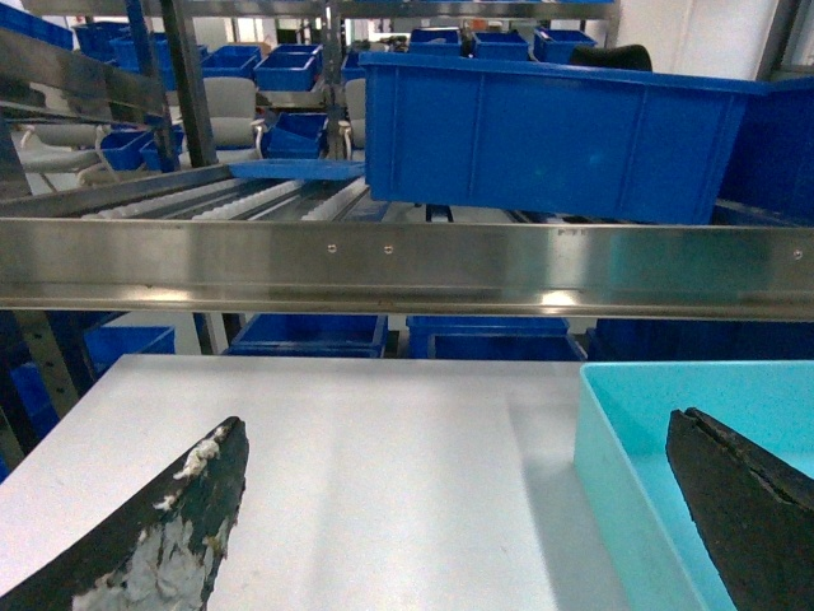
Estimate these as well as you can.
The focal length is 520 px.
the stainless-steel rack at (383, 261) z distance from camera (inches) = 20.7
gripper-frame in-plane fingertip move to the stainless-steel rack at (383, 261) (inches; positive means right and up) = (-1.7, -5.8)
